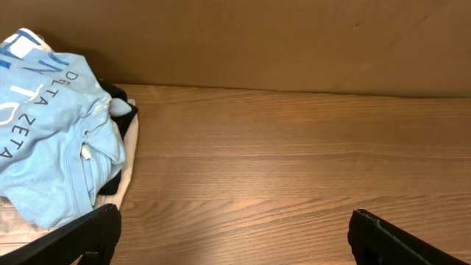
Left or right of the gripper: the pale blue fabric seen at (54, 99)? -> left
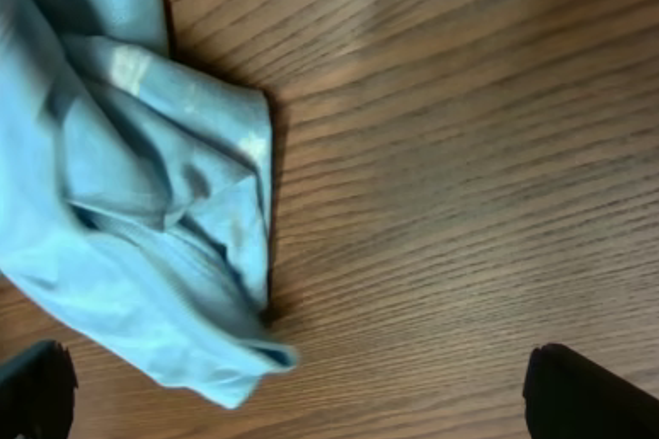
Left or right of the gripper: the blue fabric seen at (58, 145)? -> left
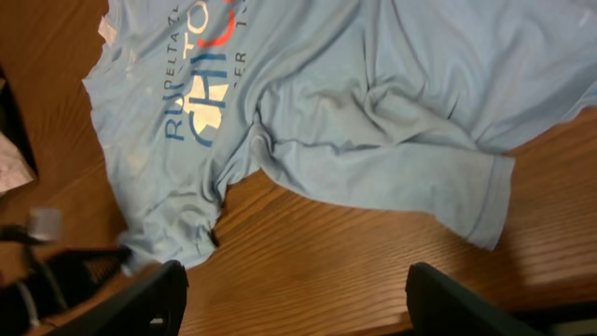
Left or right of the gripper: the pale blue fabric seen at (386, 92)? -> right
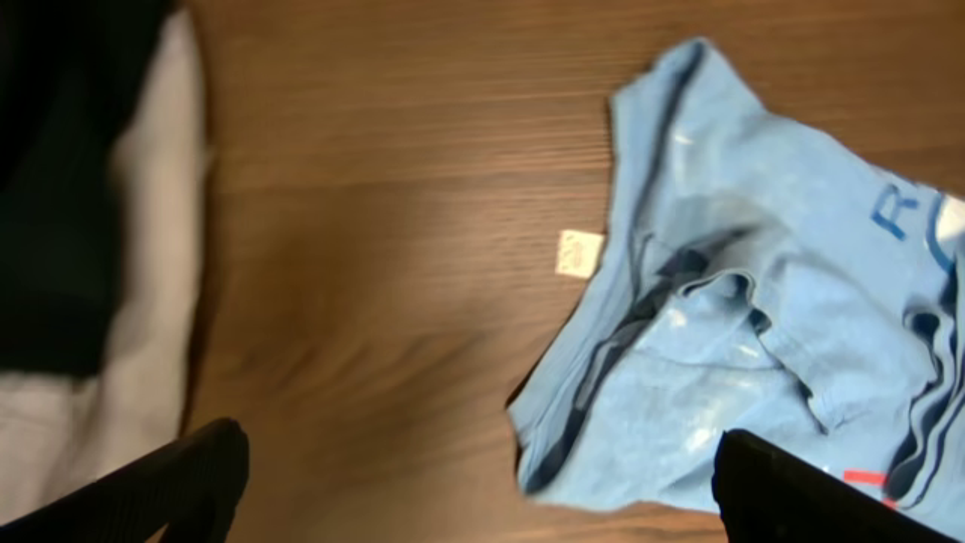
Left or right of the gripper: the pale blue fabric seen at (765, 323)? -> right
